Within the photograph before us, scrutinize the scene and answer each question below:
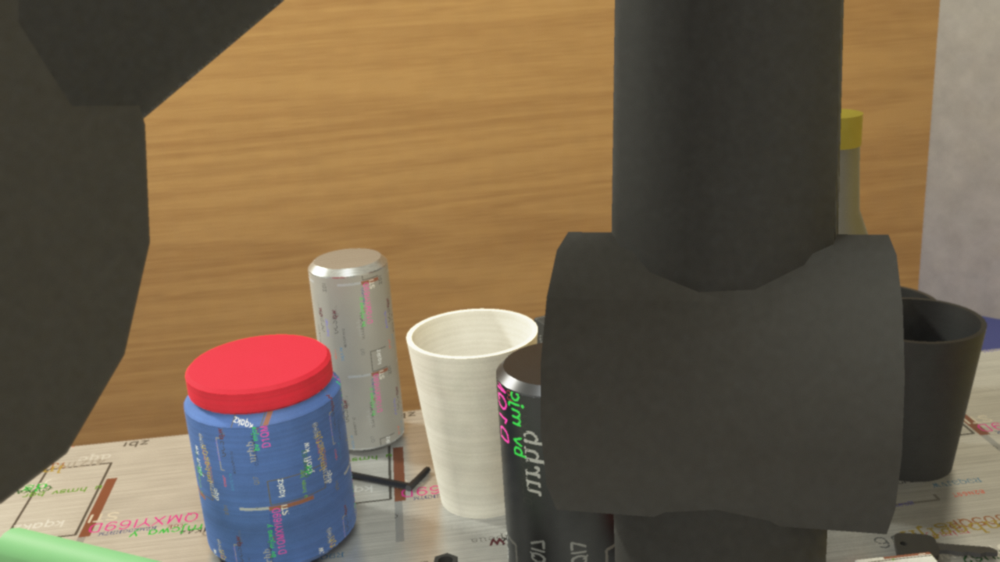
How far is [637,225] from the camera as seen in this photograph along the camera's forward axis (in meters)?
0.306

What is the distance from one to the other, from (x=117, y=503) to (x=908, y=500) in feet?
1.624

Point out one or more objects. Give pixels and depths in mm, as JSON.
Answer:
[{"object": "jar", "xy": [270, 449], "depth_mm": 555}, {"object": "key", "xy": [936, 549], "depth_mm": 560}]

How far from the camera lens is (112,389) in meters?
1.064

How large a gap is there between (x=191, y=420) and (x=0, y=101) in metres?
0.447

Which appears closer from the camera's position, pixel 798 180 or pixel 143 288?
pixel 798 180

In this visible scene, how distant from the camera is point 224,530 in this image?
0.577 metres

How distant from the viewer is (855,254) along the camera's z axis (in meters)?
0.293

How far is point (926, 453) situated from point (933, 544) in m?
0.074

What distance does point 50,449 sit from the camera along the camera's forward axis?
0.154 meters

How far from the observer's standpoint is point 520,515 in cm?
53.9

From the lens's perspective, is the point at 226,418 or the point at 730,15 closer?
the point at 730,15

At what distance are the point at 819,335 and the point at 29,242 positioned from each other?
0.204 m

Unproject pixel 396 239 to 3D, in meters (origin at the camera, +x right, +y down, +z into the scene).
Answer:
(-0.105, -0.043, 1.048)

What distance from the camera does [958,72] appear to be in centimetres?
263.9

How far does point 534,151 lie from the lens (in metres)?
1.035

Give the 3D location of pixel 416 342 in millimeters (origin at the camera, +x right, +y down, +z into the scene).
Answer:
(-50, 37, 623)

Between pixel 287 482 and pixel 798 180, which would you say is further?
pixel 287 482
